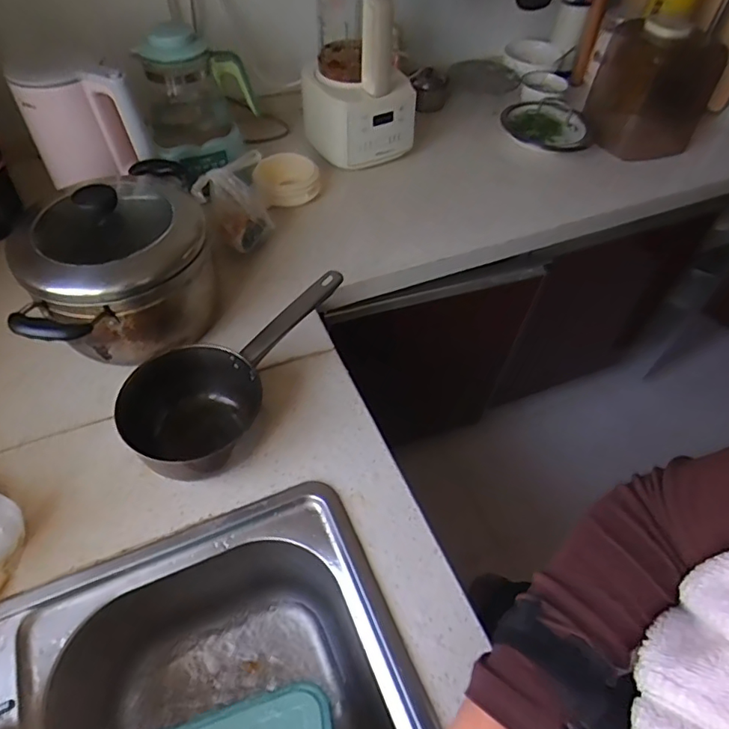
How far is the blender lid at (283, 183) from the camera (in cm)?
96.2
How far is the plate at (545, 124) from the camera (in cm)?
111.9
